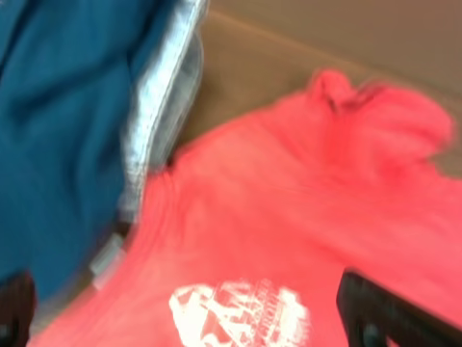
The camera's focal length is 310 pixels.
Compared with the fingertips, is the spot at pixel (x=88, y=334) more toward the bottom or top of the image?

The spot at pixel (x=88, y=334) is closer to the bottom edge than the fingertips.

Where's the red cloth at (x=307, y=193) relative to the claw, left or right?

Relative to my fingers, the red cloth is on my right.

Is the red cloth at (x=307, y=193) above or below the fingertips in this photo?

The red cloth at (x=307, y=193) appears above the fingertips in the photo.

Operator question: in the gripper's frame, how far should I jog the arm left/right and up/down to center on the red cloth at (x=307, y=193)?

The in-plane displacement from the gripper axis to the red cloth at (x=307, y=193) amounts to 11.4 cm right and 7.6 cm down.

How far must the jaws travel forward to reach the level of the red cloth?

The forward offset of the red cloth from the gripper's fingertips along the gripper's axis is 19.1 cm.

